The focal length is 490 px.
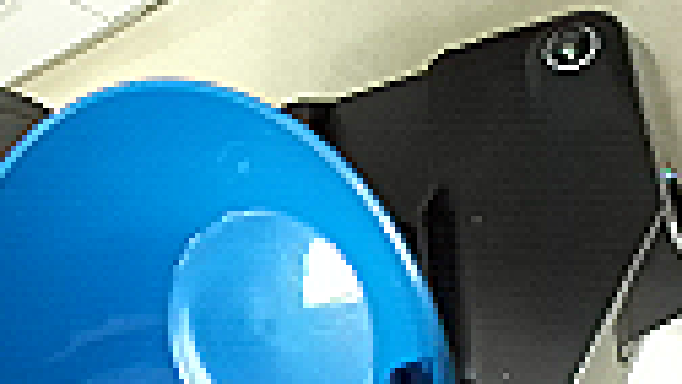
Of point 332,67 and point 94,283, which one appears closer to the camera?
point 94,283

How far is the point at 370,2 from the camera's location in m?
1.047

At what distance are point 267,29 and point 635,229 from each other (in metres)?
0.998

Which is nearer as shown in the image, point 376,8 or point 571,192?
point 571,192

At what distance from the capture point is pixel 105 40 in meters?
1.416

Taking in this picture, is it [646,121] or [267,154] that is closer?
[267,154]

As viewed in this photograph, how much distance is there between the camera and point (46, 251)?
0.616 feet

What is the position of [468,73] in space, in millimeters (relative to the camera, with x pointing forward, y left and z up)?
(587, -155, 145)

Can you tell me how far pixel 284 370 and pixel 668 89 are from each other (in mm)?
760

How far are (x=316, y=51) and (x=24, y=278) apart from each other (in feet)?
3.247

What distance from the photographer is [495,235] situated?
509 millimetres

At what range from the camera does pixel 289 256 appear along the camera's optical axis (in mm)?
193

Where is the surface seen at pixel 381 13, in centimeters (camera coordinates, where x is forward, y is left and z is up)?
(102.4, -8.7, 38.1)

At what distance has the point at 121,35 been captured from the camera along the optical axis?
139.1 centimetres

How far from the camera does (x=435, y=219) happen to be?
54.6 cm

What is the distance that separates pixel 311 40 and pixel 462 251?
0.758m

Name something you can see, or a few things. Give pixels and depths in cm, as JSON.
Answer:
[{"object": "blue bowl", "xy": [186, 278], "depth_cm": 20.9}]

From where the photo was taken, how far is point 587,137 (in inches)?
19.30
